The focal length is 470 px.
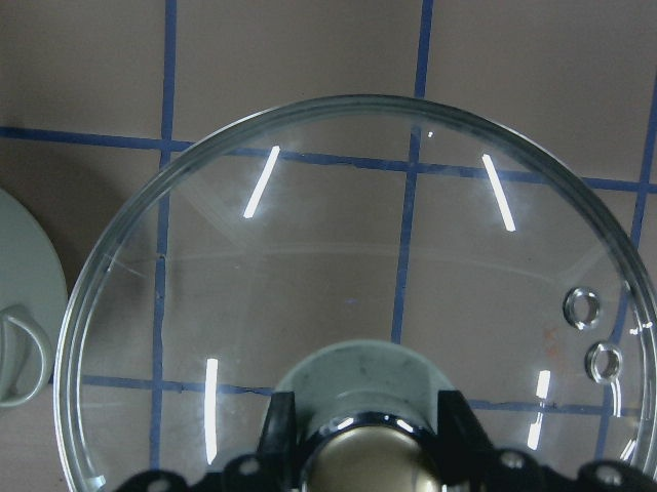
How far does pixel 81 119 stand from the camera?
44.1 cm

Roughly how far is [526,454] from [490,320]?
1.179ft

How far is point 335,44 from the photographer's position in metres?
0.441

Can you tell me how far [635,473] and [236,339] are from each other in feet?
1.217

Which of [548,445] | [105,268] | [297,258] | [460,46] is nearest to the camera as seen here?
[105,268]

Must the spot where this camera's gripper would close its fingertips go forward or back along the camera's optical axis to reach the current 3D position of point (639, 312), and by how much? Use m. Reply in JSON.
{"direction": "forward", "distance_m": 0.030}

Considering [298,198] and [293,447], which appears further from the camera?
[298,198]

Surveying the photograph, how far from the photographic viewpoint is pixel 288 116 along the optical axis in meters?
0.186

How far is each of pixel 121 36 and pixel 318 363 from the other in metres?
0.405

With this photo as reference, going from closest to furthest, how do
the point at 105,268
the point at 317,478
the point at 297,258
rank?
the point at 317,478 < the point at 105,268 < the point at 297,258

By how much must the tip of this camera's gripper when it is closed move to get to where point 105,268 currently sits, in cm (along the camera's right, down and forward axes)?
(-10.2, -5.0, 2.8)

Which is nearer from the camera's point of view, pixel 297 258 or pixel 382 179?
pixel 297 258

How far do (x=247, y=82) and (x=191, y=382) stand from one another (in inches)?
11.06

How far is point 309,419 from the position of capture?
0.143 m

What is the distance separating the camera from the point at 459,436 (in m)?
0.131

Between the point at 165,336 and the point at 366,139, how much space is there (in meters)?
0.255

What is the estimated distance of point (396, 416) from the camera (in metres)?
0.134

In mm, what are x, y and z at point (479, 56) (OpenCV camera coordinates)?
(137, -176, 447)

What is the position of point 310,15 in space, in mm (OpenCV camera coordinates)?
(-22, -209, 436)

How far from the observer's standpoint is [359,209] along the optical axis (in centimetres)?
45.3

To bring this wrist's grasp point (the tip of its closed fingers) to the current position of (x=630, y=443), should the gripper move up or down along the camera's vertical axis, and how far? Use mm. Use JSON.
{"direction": "down", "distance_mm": 26}

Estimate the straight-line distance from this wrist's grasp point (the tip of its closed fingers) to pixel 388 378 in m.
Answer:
0.020

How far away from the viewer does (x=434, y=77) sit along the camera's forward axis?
448 mm

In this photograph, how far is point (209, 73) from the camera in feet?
1.443

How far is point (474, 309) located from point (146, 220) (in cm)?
34.9

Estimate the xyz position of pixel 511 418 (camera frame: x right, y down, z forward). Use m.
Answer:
(0.176, 0.176, 0.472)

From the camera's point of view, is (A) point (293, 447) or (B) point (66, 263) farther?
(B) point (66, 263)
